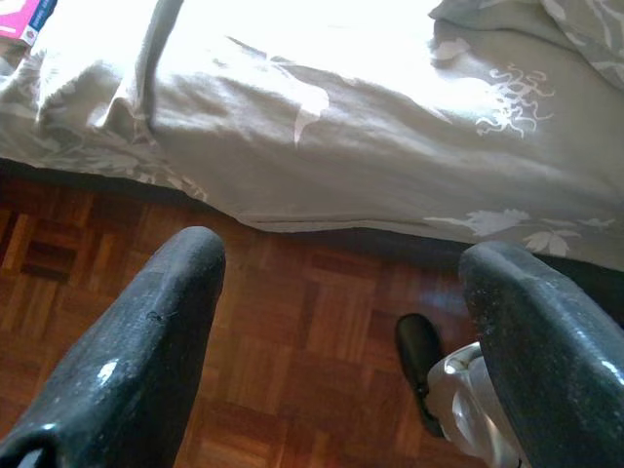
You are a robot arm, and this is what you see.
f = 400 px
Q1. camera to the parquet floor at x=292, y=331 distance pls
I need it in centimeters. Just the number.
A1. 72.3

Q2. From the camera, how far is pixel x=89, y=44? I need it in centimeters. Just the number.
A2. 35.1

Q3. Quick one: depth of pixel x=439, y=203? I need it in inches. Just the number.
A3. 13.6

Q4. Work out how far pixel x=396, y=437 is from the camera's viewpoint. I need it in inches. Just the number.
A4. 26.3

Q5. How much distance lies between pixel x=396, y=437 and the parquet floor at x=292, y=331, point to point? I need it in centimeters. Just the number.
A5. 25.5

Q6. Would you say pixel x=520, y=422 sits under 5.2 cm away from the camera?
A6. No

